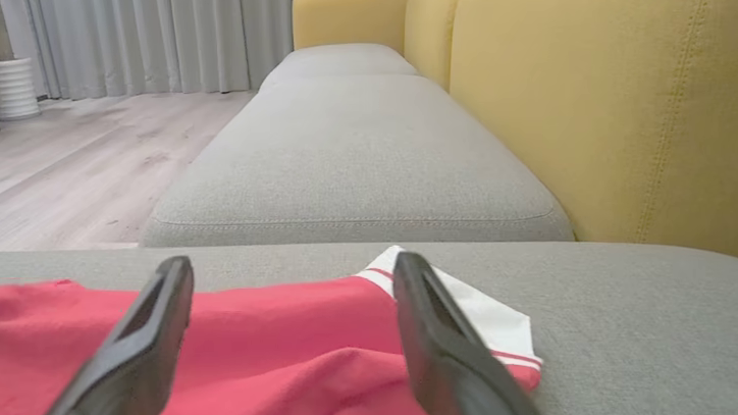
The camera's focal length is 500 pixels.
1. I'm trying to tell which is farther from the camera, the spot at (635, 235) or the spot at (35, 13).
the spot at (35, 13)
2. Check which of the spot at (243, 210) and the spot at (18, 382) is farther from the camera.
the spot at (243, 210)
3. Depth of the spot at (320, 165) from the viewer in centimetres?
around 72.3 cm
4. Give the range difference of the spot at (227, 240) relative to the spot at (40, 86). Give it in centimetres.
around -308.4 cm
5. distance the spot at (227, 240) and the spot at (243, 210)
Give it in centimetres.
around 4.4 cm
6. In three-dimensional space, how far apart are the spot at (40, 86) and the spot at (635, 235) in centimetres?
around 436.3 cm
